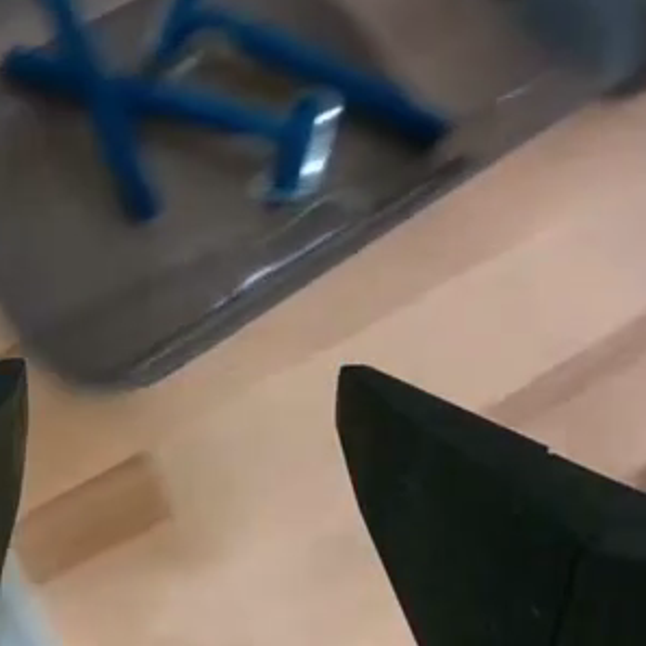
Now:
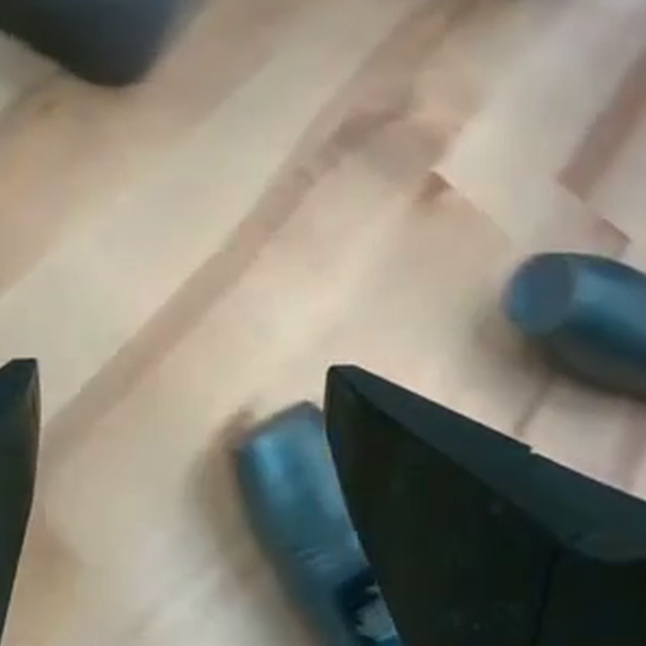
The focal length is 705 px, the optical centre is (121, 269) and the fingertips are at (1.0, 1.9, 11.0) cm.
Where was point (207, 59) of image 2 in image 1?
out of view
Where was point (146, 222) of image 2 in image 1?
[611, 244]
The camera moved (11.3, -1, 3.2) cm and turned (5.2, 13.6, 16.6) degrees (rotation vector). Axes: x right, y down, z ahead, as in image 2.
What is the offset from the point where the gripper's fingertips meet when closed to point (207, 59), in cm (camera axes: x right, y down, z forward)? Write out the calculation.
Match in image 1: out of view, so can't triangulate
Depth ≈ 30.7 cm
Right of the camera = (x - centre x) · depth / focal length = (207 - 121) · 30.7 / 705 = 3.7 cm
Down from the camera = (y - centre y) · depth / focal length = (59 - 269) · 30.7 / 705 = -9.1 cm
From the fingertips = (right, down, depth) - fingertips = (3.7, -9.1, 30.7) - (1.0, 1.9, 11.0) = (2.7, -11.0, 19.7) cm
Between the fingers? no
